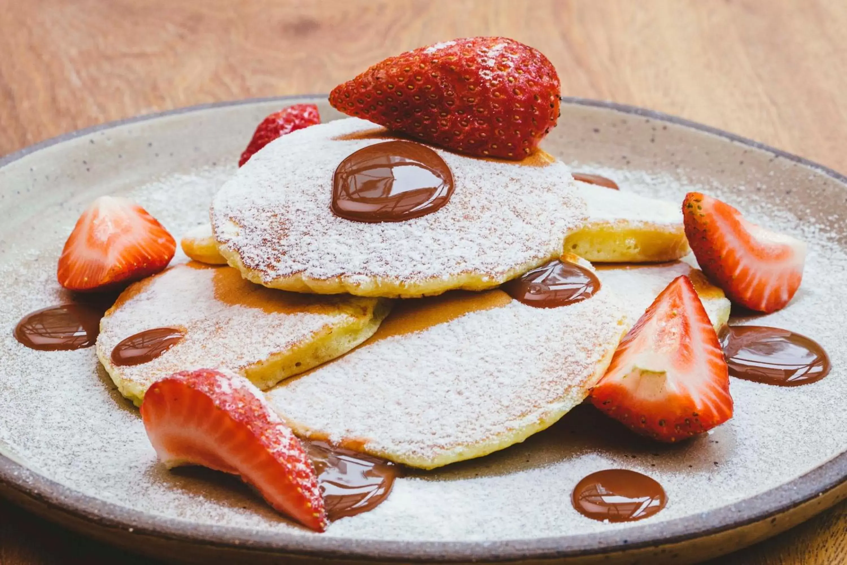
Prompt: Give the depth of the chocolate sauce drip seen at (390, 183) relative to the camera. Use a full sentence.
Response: In this image, the depth of the chocolate sauce drip seen at (390, 183) is roughly 27.0 centimeters.

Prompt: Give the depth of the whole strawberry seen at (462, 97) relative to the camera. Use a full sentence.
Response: In this image, the depth of the whole strawberry seen at (462, 97) is roughly 28.1 centimeters.

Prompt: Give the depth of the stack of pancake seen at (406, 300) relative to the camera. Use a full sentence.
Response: In this image, the depth of the stack of pancake seen at (406, 300) is roughly 27.3 centimeters.

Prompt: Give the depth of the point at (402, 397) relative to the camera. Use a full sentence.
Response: In this image, the depth of the point at (402, 397) is roughly 25.1 centimeters.

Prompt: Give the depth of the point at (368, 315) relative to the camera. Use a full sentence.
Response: In this image, the depth of the point at (368, 315) is roughly 26.4 centimeters.

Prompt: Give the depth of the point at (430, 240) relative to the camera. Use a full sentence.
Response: In this image, the depth of the point at (430, 240) is roughly 26.5 centimeters.

